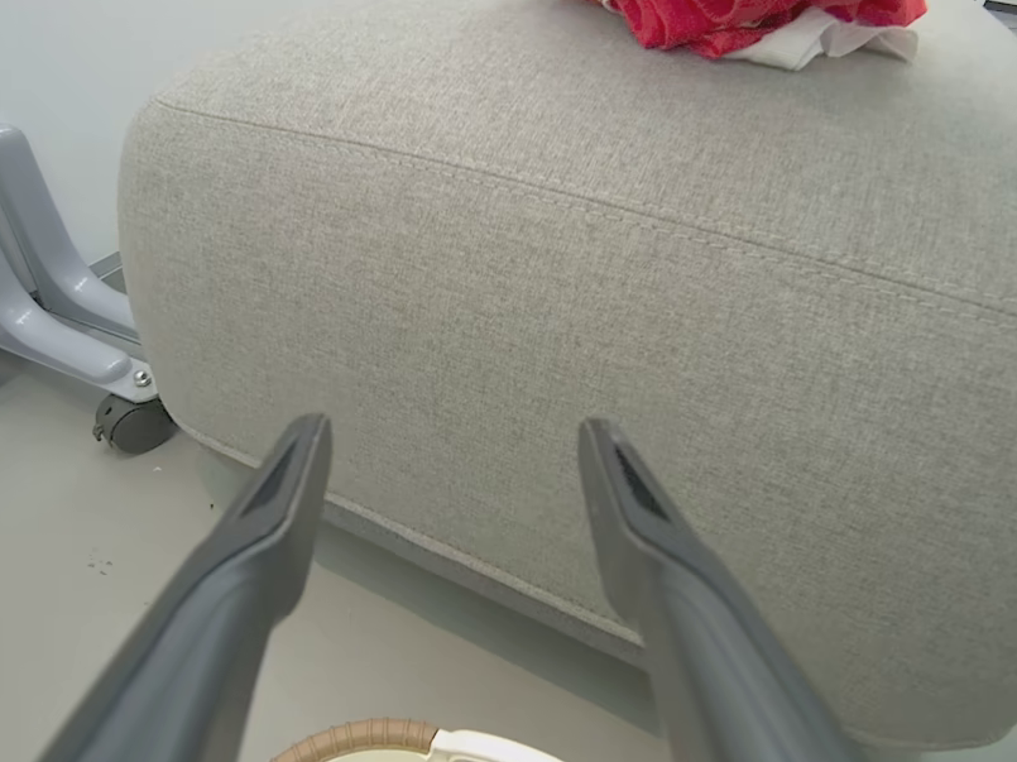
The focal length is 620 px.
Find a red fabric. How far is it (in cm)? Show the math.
Position in the image: (708, 14)
Endpoints: (620, 13), (922, 13)
Apparent size = 922 - 620 = 302 px
Physical size ≈ 14.6 cm
Distance from the camera = focal length × physical size / apparent size = 620 × 14.6 / 302 = 30.0 cm
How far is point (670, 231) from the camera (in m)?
0.231
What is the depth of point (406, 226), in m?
0.266
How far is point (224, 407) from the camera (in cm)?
38.2
